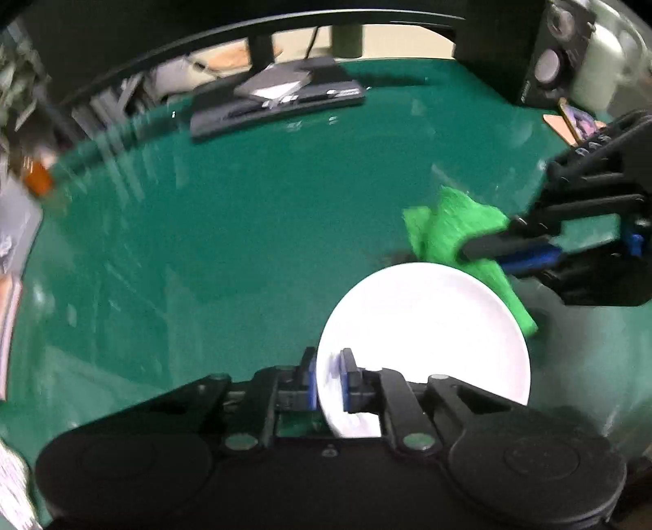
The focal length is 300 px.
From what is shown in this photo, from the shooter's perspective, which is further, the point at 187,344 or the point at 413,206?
the point at 413,206

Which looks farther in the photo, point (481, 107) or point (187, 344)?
point (481, 107)

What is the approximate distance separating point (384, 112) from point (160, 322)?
336 mm

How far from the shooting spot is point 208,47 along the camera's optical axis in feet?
0.798

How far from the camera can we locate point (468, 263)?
15.8cm

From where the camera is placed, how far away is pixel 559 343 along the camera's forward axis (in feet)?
0.618

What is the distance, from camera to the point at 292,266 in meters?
0.231

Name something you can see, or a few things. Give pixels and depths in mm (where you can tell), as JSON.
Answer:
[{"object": "speaker", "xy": [554, 53]}, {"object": "green table", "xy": [244, 228], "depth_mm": 250}, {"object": "bright green cloth", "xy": [456, 228], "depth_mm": 163}, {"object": "white bowl", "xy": [428, 326], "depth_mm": 154}]

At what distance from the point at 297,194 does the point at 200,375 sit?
17.3 centimetres

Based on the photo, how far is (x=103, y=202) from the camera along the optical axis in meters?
0.285

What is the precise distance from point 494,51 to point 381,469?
56.7 centimetres

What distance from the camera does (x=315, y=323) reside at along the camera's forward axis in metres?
0.208

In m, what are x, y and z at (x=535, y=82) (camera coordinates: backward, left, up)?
(-0.315, -0.321, 0.310)

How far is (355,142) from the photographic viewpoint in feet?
0.984

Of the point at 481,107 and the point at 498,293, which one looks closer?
the point at 498,293

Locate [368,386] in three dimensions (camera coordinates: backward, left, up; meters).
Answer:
(-0.101, -0.013, -0.037)

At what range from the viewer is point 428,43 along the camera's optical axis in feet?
1.919

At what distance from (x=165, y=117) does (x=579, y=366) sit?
0.587 metres
